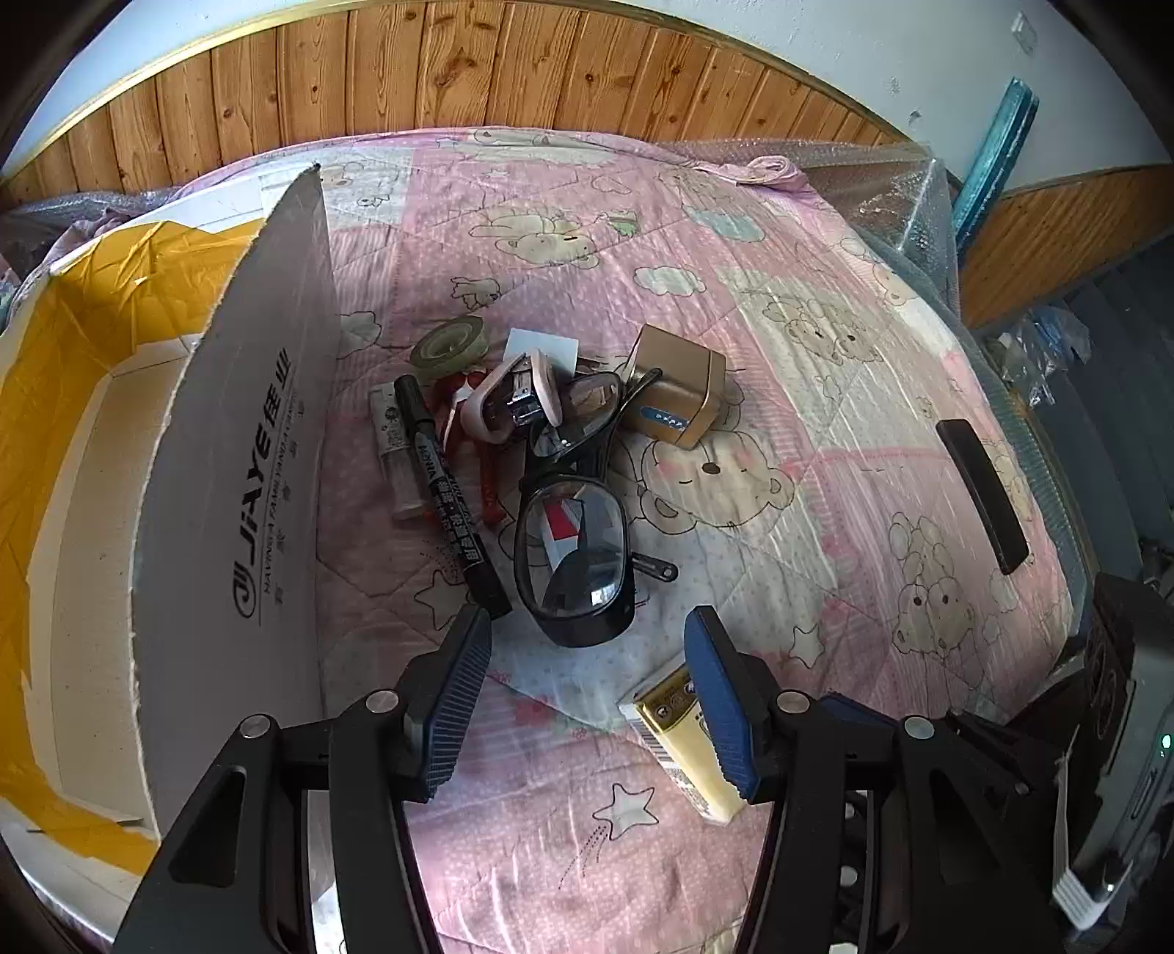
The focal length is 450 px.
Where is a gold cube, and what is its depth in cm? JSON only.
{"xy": [673, 396], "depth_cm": 22.7}
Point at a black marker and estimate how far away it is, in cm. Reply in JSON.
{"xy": [446, 490], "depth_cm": 20.1}
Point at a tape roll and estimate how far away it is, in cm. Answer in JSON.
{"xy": [446, 343], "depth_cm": 24.3}
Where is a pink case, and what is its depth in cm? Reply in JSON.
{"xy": [513, 400], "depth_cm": 22.6}
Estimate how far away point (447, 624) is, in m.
0.189
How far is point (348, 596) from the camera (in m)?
0.182
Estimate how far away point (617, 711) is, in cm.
18.6
